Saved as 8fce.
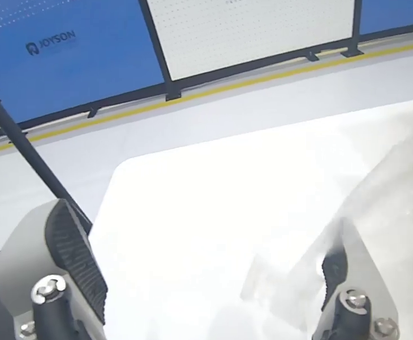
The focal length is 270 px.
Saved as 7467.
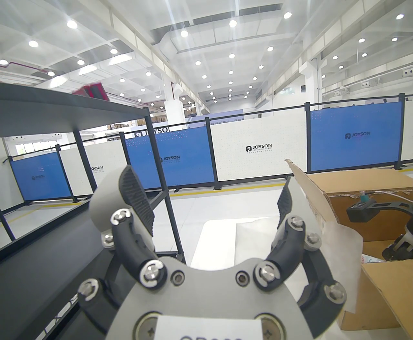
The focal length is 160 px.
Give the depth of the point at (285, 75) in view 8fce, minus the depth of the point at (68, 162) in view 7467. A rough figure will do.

-0.5 metres.

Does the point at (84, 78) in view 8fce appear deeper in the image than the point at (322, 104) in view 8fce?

Yes.

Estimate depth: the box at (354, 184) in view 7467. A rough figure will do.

Approx. 0.4 metres.

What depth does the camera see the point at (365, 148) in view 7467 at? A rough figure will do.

Approx. 2.2 metres.

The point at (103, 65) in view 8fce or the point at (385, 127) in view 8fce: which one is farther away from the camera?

The point at (103, 65) in view 8fce.

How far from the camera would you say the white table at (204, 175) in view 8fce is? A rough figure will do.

Approx. 0.4 metres.

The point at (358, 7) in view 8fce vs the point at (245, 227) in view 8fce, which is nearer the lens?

The point at (245, 227) in view 8fce.

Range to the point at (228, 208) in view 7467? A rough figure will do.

Approx. 1.9 metres.

